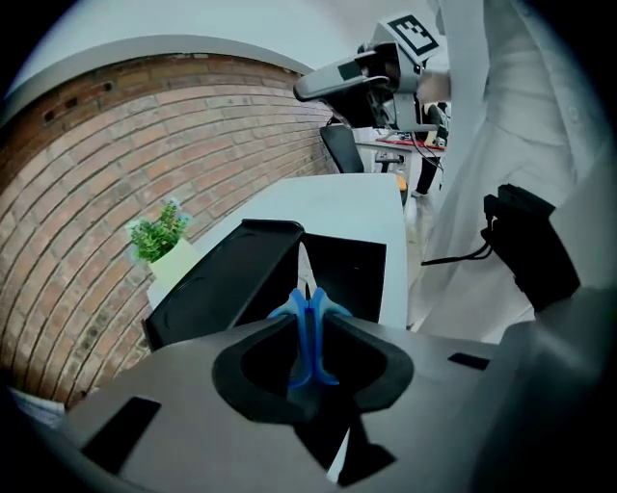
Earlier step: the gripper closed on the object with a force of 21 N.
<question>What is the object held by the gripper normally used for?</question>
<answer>It is normally used for cutting things such as paper or tape.</answer>
<question>The container at pixel (227, 274) or pixel (251, 189), farther from camera?</question>
<answer>pixel (251, 189)</answer>
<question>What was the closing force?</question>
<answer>The closing force was 21 N.</answer>
<question>I'm trying to figure out if pixel (232, 292) or pixel (259, 227) is closer to the camera. Which?</question>
<answer>pixel (232, 292)</answer>
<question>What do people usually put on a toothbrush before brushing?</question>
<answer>Toothpaste</answer>
<question>pixel (246, 283) further than 0.075 m from cam</question>
<answer>Yes</answer>
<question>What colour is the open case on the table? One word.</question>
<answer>Black</answer>
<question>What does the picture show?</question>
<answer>A gripper holds a pair of scissors over an open black case on a white table beside a brick wall, with a person in light clothing and another gripper device nearby.</answer>
